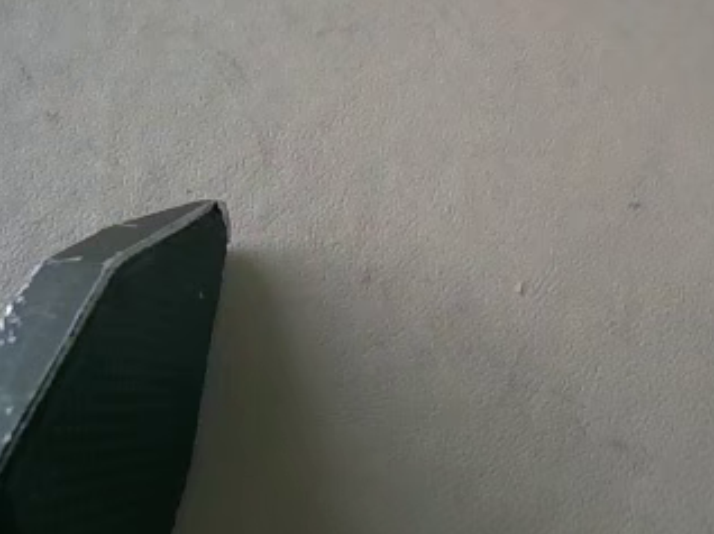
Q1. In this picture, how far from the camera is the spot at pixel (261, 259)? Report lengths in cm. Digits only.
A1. 10.9

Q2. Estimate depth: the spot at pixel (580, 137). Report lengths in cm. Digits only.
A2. 12.1

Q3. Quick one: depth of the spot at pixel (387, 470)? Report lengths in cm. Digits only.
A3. 9.5

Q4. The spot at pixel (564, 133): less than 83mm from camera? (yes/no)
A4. No

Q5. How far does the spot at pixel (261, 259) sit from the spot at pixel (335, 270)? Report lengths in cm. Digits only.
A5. 0.9

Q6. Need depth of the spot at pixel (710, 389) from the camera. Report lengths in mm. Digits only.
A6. 101

